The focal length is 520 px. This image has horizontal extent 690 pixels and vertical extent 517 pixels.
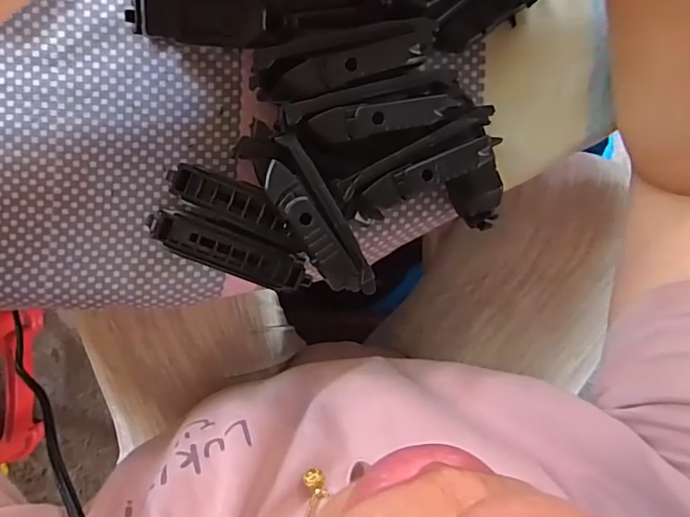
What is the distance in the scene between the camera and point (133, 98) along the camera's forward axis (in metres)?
0.25

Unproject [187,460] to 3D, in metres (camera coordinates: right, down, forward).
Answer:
(-0.082, 0.104, 0.265)

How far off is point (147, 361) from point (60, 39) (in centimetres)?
20.6

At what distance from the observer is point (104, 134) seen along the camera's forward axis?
24.5 cm

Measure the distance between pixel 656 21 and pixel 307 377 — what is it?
269 mm

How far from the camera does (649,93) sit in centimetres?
26.0

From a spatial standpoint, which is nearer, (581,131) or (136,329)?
(581,131)

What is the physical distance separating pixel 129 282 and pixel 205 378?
142 mm

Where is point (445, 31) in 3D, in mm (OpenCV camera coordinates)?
(45, -106, 246)

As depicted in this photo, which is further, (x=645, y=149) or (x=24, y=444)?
(x=24, y=444)

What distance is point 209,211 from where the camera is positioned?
238 mm

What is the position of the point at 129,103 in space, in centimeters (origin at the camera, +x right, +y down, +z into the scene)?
(-10.7, -7.6, 24.6)

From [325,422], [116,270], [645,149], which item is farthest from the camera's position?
[325,422]

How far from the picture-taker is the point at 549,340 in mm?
402

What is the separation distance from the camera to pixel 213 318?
0.35 metres

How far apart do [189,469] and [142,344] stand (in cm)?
10.6

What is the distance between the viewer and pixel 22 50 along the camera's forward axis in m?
0.23

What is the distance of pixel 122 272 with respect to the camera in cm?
25.4

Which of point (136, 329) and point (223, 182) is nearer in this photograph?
point (223, 182)

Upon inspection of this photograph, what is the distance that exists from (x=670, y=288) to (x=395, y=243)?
133 mm

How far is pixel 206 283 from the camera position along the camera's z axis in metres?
0.27

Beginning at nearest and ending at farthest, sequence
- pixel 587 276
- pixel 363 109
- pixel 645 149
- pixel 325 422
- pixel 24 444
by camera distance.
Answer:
pixel 363 109
pixel 645 149
pixel 325 422
pixel 587 276
pixel 24 444

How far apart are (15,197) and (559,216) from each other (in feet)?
1.09
